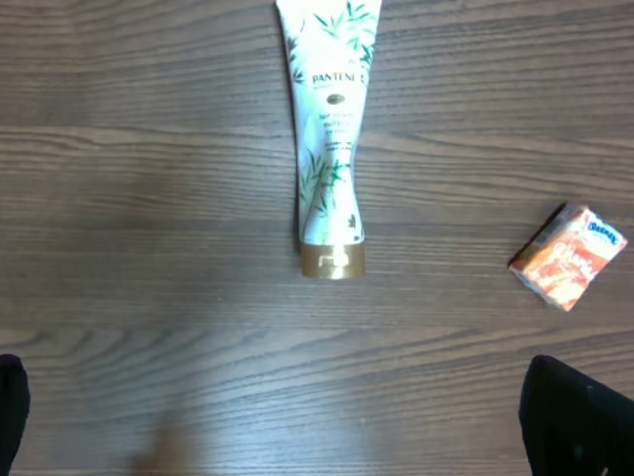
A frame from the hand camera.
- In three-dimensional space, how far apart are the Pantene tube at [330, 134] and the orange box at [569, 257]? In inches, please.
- 8 in
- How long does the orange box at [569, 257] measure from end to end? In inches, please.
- 3 in
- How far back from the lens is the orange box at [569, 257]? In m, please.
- 0.36 m
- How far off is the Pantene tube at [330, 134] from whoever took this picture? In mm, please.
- 341 mm
